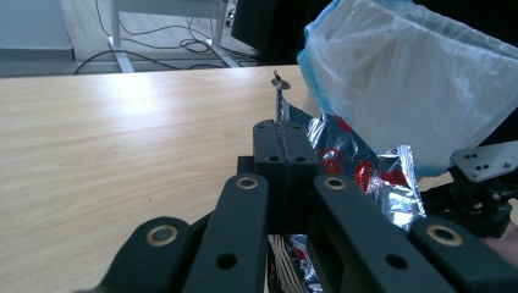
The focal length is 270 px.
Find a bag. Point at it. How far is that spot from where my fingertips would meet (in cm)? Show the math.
Where the fingertips would meet: at (270, 135), depth ≈ 10.8 cm
Bag: at (407, 72), depth ≈ 23.7 cm
Forward = object depth − fingertip depth = 23.7 − 10.8 = 12.9 cm
Right of the fingertips ≈ 12.9 cm
Down from the fingertips ≈ -6.2 cm
Total distance = √(forward² + right² + down²) = √(12.9² + 12.9² + (-6.2)²) = 19.3 cm
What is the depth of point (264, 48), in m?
2.035
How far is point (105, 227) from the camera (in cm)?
27.0
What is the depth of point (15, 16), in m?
1.297
